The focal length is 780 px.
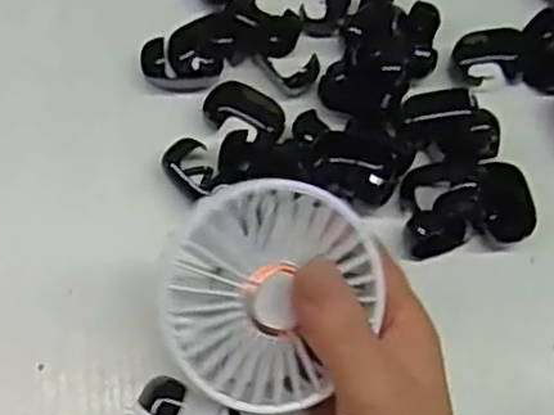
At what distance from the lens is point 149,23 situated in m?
0.439

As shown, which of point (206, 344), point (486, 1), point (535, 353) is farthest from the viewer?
point (486, 1)

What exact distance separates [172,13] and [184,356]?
0.234 m

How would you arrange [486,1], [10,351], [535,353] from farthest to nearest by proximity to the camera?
[486,1]
[535,353]
[10,351]

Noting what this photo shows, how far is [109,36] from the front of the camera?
433 millimetres

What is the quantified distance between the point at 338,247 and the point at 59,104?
19.9 cm

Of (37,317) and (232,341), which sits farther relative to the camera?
(37,317)

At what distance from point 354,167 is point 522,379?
0.135 metres

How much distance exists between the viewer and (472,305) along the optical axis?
0.411m

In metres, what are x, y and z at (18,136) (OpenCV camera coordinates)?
(-0.139, -0.038, 0.407)

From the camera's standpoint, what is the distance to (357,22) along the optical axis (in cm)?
42.8

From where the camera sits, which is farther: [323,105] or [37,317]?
[323,105]

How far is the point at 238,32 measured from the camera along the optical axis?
1.411ft

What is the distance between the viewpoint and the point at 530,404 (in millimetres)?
397

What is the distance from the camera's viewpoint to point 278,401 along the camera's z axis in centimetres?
28.9

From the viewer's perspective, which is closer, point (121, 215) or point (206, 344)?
point (206, 344)

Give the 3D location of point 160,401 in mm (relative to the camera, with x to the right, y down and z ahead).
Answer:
(-44, 73, 287)

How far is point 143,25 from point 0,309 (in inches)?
6.98

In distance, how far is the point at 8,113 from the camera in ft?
1.354

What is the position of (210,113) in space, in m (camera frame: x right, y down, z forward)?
(-0.036, -0.050, 0.413)

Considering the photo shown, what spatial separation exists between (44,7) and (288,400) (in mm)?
274

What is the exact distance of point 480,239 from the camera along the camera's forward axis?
16.43 inches

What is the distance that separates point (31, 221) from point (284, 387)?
175mm
